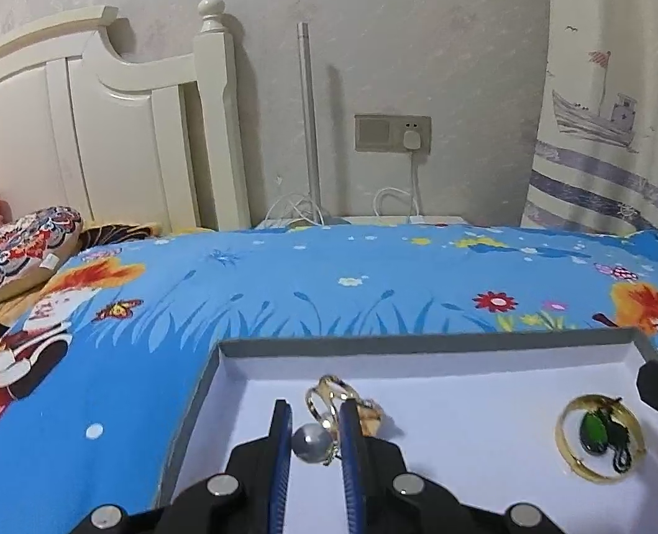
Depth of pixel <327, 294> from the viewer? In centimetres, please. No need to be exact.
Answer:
32 cm.
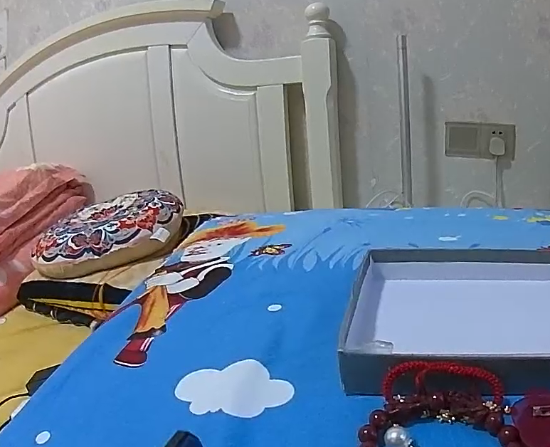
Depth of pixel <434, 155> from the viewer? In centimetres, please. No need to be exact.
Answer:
104 cm.
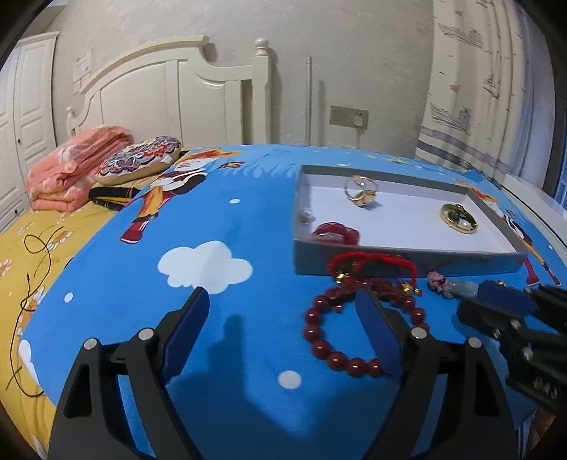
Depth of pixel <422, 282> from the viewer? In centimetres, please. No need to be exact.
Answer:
16 cm.
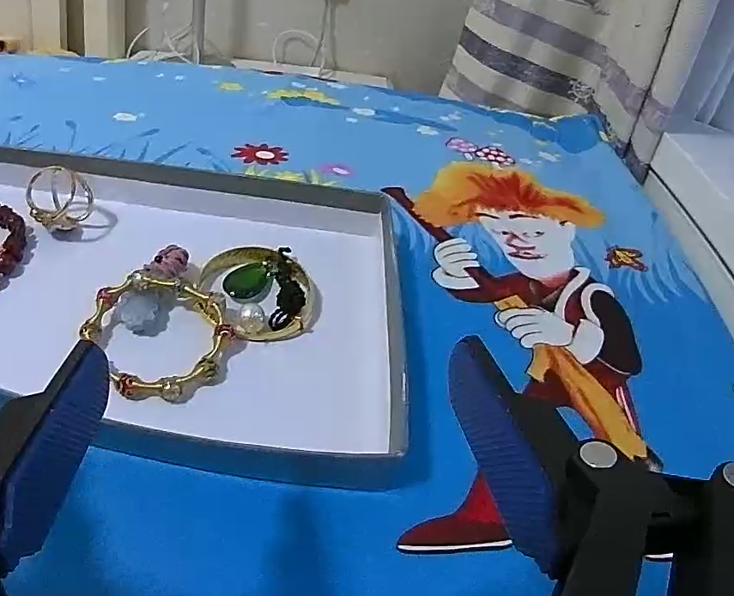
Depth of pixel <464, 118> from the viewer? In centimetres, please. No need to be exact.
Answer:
51 cm.
